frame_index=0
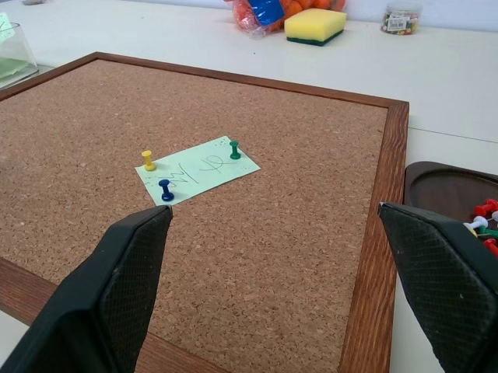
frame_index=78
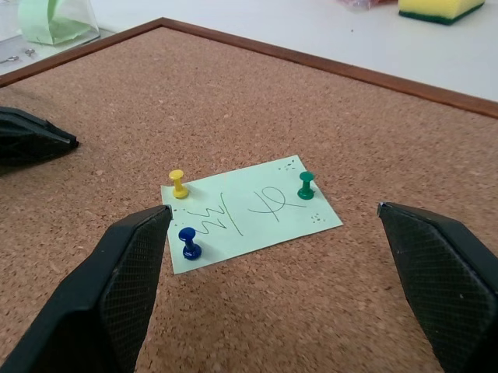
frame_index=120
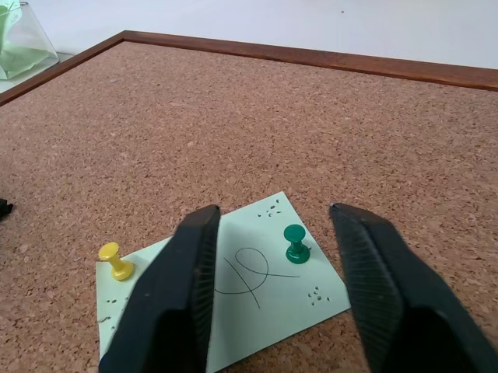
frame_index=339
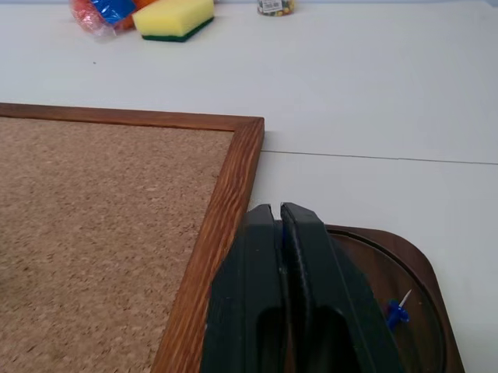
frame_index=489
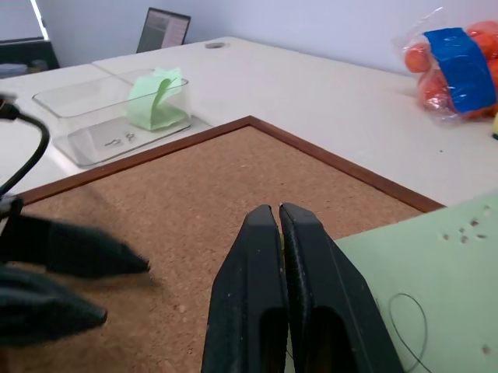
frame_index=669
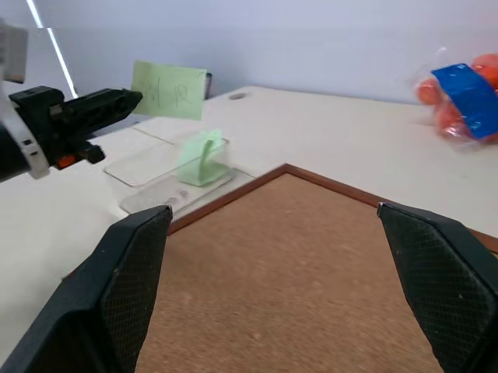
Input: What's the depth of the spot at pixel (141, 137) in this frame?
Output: 674 millimetres.
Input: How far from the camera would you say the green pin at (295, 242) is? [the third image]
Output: 93 millimetres.
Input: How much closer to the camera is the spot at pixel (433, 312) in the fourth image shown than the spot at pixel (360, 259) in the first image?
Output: 34 millimetres.
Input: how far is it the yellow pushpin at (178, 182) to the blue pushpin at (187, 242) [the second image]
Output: 36 millimetres.
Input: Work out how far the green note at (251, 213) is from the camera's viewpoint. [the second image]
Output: 141 millimetres.
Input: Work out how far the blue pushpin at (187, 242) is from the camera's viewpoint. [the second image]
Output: 120 millimetres.
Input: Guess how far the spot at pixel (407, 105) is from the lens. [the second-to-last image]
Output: 420 millimetres.
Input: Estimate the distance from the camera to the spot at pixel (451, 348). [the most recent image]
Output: 66 millimetres.
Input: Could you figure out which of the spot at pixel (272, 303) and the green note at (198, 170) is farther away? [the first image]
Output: The green note at (198, 170).
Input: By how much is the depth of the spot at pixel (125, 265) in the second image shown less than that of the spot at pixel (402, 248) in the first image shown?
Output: 21 millimetres.
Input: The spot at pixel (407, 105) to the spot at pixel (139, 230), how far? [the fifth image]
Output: 391 millimetres.
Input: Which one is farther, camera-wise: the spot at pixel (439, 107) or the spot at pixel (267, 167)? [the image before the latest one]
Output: The spot at pixel (439, 107).
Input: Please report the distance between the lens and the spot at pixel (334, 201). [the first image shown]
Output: 189 millimetres.
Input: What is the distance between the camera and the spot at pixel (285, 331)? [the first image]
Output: 129 millimetres.
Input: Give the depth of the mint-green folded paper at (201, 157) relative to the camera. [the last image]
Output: 415 millimetres.
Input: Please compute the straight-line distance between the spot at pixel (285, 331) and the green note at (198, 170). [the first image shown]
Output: 121 millimetres.
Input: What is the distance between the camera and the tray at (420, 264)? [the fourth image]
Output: 137 millimetres.
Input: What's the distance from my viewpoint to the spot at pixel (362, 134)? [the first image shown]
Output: 248 millimetres.
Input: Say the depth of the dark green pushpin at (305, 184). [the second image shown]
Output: 141 millimetres.
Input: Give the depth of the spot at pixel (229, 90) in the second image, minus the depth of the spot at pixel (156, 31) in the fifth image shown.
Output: -789 millimetres.
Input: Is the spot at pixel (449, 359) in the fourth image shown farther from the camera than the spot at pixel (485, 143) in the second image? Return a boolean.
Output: False
